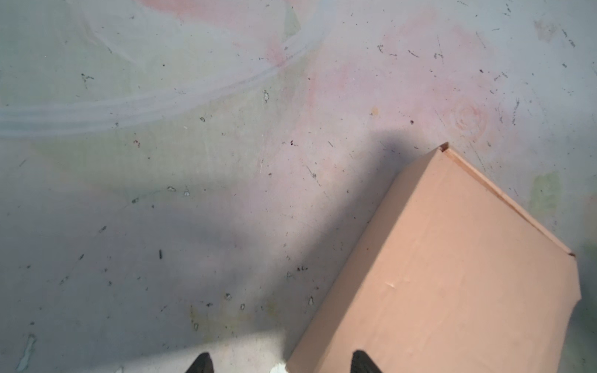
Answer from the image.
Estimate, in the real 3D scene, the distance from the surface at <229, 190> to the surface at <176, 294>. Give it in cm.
6.7 cm.
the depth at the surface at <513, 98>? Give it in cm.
25.6 cm.
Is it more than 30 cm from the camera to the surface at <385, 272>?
No.
